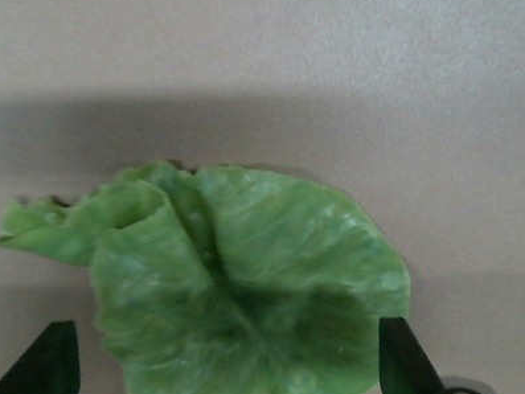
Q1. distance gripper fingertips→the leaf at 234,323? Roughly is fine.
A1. 3 centimetres

